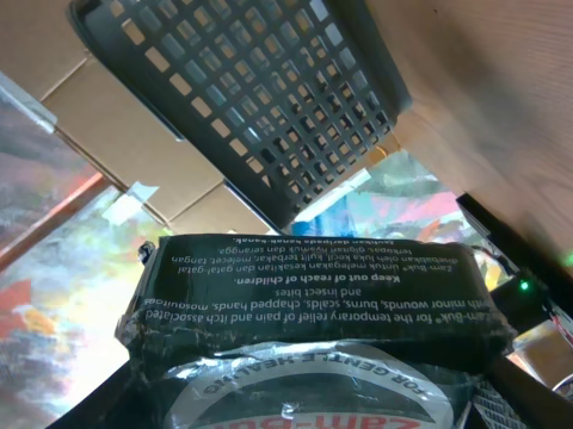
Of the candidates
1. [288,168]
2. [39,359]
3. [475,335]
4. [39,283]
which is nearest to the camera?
[475,335]

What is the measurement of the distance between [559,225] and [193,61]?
0.42 metres

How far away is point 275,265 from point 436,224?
3.709 feet

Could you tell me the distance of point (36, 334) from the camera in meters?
1.16

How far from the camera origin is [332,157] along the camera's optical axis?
58.1 centimetres

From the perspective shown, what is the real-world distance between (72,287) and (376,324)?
120.8cm

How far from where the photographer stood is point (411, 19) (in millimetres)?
365

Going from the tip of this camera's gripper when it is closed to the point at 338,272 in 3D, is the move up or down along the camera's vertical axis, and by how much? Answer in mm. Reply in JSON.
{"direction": "up", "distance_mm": 24}

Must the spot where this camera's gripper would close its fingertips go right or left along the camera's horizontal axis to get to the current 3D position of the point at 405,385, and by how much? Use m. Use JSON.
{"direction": "right", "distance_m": 0.018}

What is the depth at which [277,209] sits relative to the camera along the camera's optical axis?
23.01 inches

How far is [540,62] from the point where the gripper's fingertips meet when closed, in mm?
237

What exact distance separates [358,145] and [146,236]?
67.0 centimetres

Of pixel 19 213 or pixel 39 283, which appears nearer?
pixel 19 213

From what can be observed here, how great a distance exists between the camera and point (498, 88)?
0.30 metres

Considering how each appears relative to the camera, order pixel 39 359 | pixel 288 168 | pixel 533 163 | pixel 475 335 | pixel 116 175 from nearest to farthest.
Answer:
pixel 475 335 → pixel 533 163 → pixel 288 168 → pixel 116 175 → pixel 39 359

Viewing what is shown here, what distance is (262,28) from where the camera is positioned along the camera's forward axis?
451 mm

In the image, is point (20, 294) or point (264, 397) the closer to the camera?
point (264, 397)

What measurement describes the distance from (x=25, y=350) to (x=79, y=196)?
0.60m

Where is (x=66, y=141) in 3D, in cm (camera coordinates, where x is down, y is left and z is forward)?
(-16.2, 48.6, 86.0)

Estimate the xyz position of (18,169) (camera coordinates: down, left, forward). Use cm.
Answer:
(-10.2, 60.8, 88.5)

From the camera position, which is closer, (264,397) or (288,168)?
(264,397)

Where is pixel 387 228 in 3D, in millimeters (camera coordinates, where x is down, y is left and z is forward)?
(39, -290, 1103)

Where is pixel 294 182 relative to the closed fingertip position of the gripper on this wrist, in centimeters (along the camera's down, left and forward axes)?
(-8.2, -1.0, 48.8)

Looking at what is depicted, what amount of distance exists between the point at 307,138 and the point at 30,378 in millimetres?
1264

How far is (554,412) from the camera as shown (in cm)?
5.3

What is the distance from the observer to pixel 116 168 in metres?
0.91

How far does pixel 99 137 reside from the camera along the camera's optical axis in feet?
2.83
